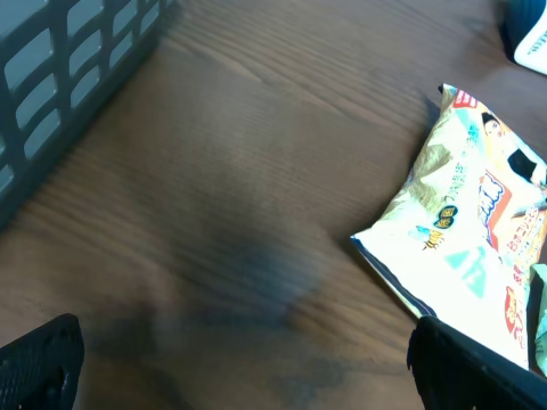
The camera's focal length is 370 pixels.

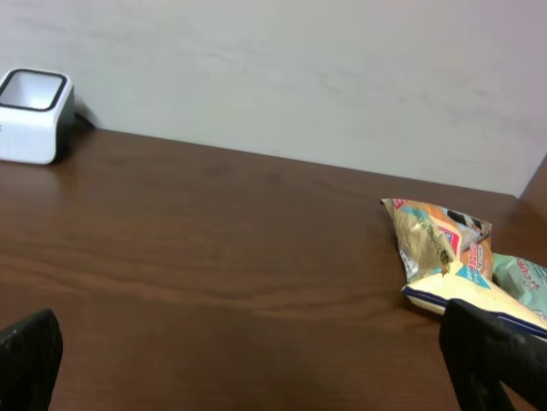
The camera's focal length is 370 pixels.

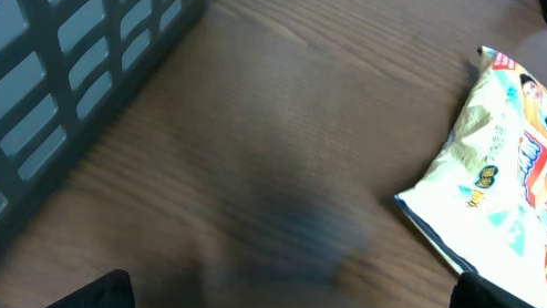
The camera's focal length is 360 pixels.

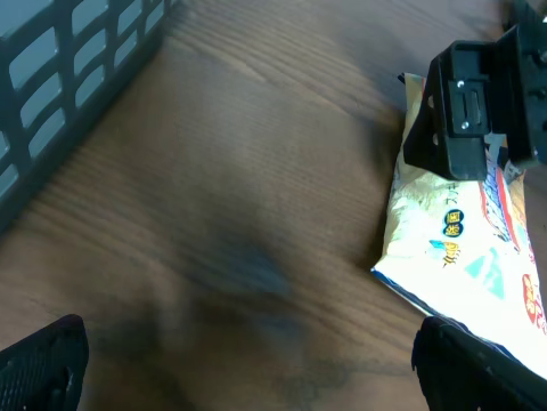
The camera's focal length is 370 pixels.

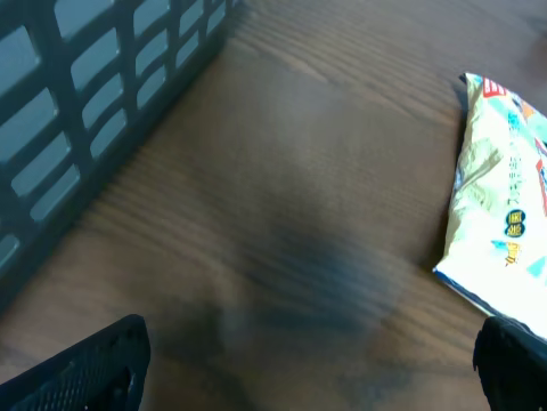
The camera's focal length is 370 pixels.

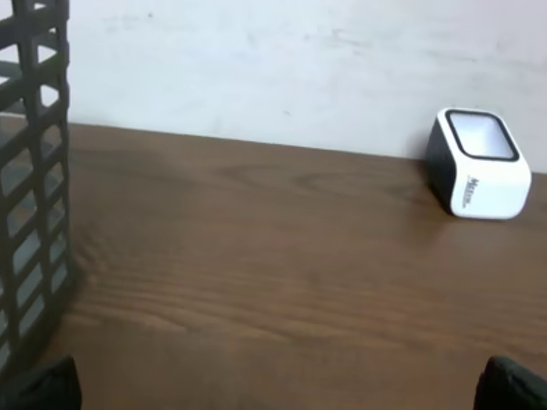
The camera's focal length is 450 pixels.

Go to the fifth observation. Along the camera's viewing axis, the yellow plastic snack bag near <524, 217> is 20.2 cm out.
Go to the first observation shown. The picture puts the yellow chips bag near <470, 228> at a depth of 22.0 cm.
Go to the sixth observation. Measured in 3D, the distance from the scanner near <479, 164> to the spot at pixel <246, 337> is 31.7 cm.
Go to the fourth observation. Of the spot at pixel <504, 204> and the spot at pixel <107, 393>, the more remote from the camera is the spot at pixel <504, 204>.
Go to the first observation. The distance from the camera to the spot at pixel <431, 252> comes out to 21.0 cm.
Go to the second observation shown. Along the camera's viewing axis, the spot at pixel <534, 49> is 57.5 cm out.
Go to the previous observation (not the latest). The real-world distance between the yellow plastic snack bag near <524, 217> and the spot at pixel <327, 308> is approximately 12.7 cm.
